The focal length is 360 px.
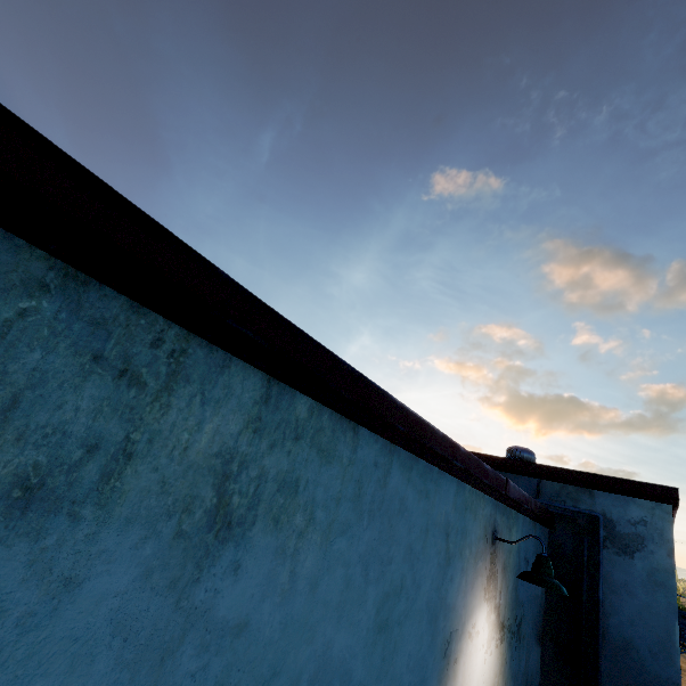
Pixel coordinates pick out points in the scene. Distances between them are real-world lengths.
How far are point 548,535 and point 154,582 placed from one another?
23.0 feet

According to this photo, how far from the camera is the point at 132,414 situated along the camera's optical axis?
1285mm

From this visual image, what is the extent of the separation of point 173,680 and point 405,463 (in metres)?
1.78

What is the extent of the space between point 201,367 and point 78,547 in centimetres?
70

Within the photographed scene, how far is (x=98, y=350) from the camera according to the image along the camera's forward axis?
1207 millimetres

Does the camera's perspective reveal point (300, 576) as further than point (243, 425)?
Yes

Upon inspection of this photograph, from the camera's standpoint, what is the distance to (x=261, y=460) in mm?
1715

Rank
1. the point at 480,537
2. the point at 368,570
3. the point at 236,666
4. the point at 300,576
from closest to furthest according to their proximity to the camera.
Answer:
1. the point at 236,666
2. the point at 300,576
3. the point at 368,570
4. the point at 480,537

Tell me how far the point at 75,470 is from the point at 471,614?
13.0ft

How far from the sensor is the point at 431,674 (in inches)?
117

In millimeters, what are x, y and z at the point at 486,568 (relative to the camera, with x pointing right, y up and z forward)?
(1538, -2438, 3981)

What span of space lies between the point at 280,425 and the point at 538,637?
6487mm

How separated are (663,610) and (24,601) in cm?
750

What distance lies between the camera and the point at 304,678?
190 cm

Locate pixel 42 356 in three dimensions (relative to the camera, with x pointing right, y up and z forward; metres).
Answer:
(-0.91, -0.04, 1.09)

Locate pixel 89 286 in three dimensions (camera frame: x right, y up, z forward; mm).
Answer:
(-841, 184, 1190)

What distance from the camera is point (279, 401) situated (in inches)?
71.2

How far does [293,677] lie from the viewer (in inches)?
72.4

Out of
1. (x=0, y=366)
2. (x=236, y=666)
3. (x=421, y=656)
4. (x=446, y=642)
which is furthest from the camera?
(x=446, y=642)

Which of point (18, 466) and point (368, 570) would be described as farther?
point (368, 570)

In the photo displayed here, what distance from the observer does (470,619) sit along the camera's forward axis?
361 cm

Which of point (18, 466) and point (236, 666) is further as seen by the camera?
point (236, 666)

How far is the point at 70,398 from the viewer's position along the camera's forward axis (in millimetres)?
1143
